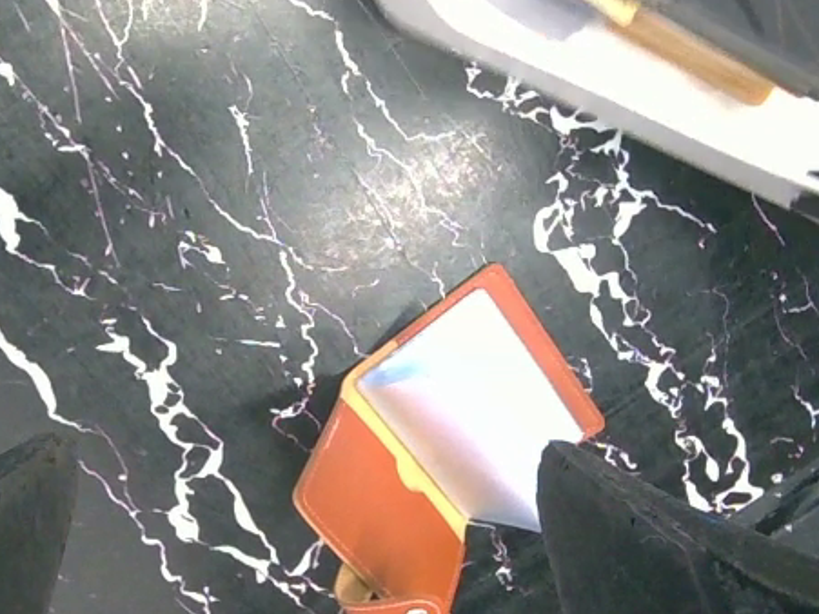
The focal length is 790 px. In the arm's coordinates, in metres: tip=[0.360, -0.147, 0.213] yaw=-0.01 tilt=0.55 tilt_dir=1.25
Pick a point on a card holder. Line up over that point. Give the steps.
Card holder: pixel (374, 505)
Spot straight below the gripper: (220, 243)
Error right in the picture ≈ 0.057 m
Error up in the picture ≈ -0.103 m
Picture right, in the arm's axes = (cos(yaw), sin(yaw)) = (cos(-0.01), sin(-0.01)) = (1.000, -0.010)
Picture up, in the arm's axes = (-sin(yaw), cos(yaw)) = (0.010, 1.000)
Move = error right × picture right + error up × picture up = 0.057 × (1.000, -0.010) + (-0.103) × (0.010, 1.000) = (0.056, -0.104) m
New position = tip + move = (0.360, -0.147) + (0.056, -0.104) = (0.416, -0.251) m
Distance to move = √(0.056² + (-0.104)²) = 0.118 m
Lined up before moving (within 0.02 m)? 0.118 ≥ 0.02, so no
